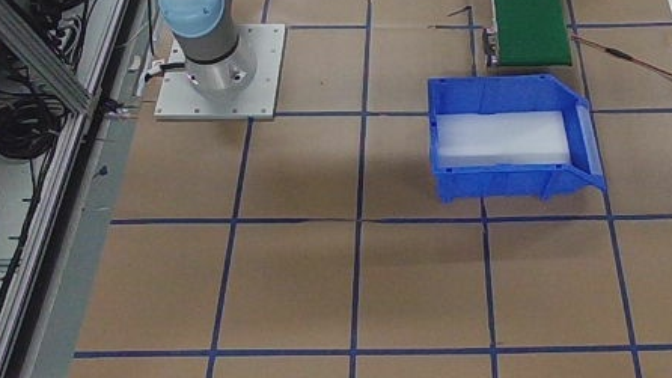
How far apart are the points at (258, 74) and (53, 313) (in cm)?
121.3
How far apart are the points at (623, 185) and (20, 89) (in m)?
2.046
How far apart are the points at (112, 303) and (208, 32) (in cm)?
52.0
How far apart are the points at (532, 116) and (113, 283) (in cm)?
85.5
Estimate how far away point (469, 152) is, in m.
1.102
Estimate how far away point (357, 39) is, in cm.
127.9
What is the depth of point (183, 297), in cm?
99.2
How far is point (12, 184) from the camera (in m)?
1.839
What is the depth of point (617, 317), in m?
0.971
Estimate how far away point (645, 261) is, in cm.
101.6
